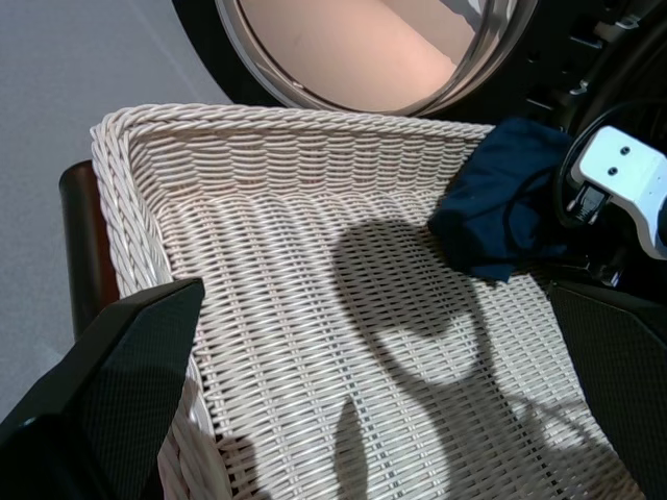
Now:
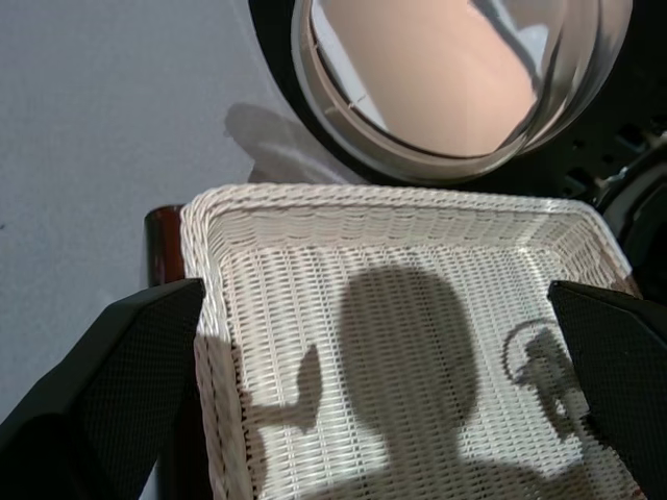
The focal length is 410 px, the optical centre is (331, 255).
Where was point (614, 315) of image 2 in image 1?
on the gripper
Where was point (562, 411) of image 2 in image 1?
hidden
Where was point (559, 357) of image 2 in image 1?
hidden
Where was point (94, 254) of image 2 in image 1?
[31, 299]
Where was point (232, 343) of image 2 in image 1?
hidden
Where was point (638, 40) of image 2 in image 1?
out of view
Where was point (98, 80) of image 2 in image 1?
[25, 124]
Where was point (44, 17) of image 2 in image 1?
out of view
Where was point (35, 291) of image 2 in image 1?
out of view
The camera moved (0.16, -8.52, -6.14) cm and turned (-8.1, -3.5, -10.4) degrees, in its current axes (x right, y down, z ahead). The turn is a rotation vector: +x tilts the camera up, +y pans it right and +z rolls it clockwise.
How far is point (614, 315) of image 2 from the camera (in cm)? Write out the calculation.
Same point in image 1: it moves with the camera, so can't triangulate
Depth by eye ≈ 8.3 cm
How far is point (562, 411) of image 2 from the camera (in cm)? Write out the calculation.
Same point in image 1: hidden, so can't triangulate
Depth by eye ≈ 39.9 cm
